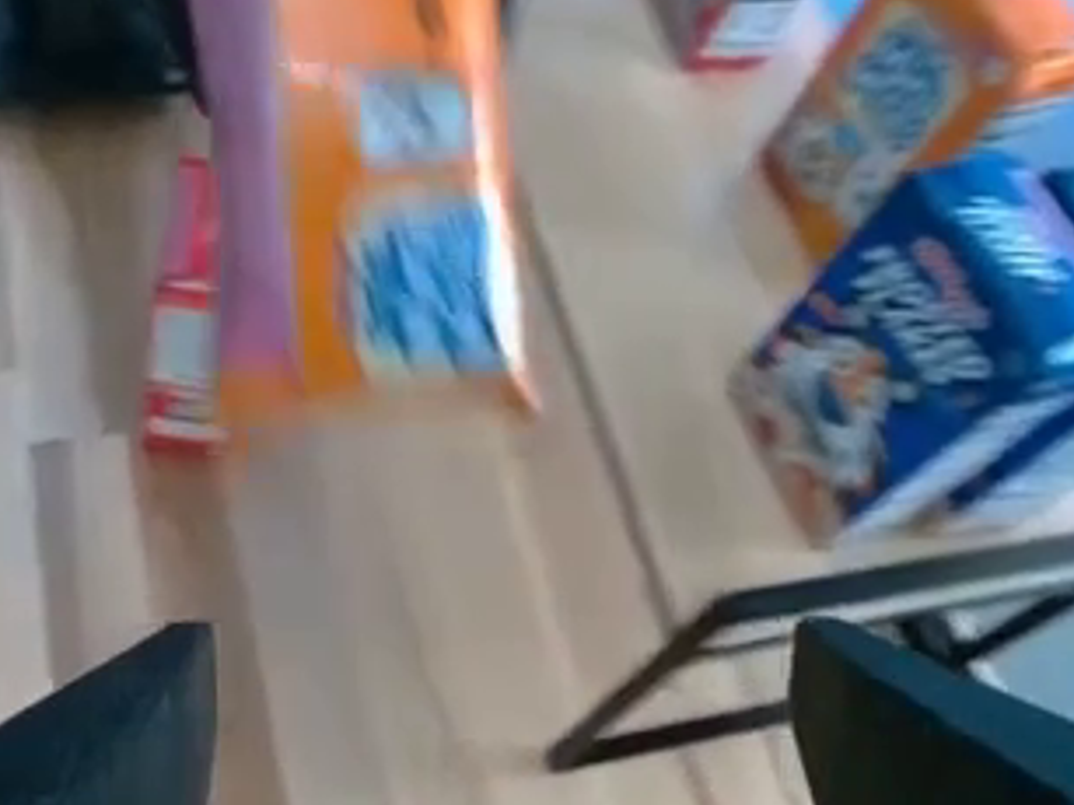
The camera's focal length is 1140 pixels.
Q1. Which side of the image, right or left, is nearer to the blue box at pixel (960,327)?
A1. Right.

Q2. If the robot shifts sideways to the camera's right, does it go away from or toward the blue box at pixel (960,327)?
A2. Toward.

